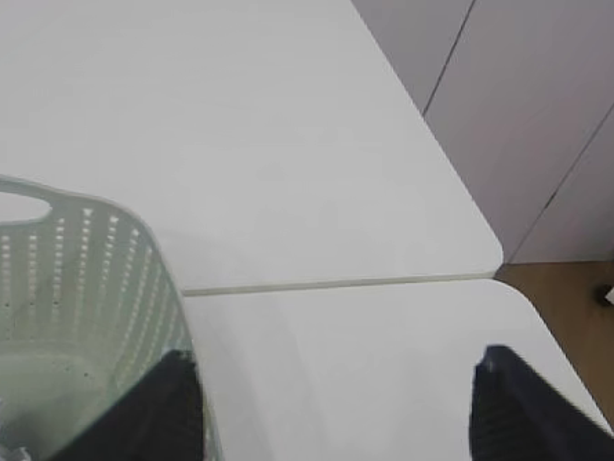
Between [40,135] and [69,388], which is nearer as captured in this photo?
[69,388]

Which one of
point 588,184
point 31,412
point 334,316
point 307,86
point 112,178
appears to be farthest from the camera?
point 588,184

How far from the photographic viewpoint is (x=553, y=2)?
1036 mm

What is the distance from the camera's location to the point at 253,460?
0.332 metres

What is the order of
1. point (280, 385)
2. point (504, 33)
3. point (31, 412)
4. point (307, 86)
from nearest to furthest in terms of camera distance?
1. point (31, 412)
2. point (280, 385)
3. point (307, 86)
4. point (504, 33)

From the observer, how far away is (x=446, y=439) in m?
0.365

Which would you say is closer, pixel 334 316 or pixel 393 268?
pixel 334 316

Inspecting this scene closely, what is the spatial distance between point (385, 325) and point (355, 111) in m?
0.232

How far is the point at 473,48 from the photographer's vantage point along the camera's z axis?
107.0 centimetres

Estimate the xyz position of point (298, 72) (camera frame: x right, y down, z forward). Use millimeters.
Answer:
(-7, -141, 602)

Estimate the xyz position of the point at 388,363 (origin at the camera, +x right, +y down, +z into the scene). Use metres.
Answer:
(0.048, 0.078, 0.393)

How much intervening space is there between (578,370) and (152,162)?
1134 millimetres

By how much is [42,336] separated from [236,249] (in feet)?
0.426

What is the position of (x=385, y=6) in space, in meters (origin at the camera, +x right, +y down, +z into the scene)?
(0.115, -0.327, 0.982)

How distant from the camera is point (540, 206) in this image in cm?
140.4

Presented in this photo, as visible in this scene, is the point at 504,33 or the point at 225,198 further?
the point at 504,33

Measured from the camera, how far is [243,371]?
367mm

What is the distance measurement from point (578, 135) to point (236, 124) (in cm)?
94.2

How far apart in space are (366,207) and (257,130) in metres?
0.108

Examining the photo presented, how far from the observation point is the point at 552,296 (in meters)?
1.477

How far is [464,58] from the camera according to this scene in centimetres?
108.1

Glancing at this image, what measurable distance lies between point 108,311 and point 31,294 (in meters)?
0.035

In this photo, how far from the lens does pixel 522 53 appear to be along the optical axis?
3.598 ft
